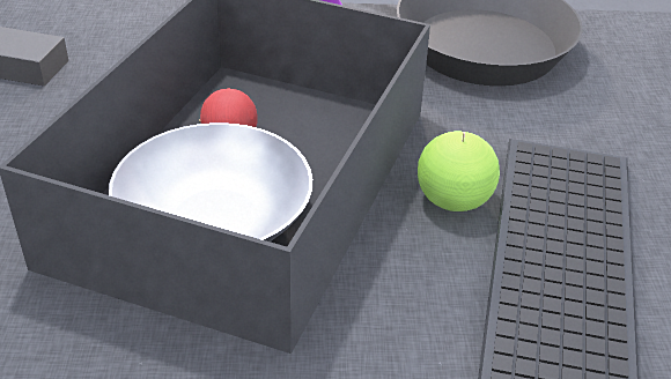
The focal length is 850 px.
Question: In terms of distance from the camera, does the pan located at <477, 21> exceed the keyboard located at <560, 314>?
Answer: yes

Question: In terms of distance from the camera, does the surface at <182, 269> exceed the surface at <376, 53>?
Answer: no

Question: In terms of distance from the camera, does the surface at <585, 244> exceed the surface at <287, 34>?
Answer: no

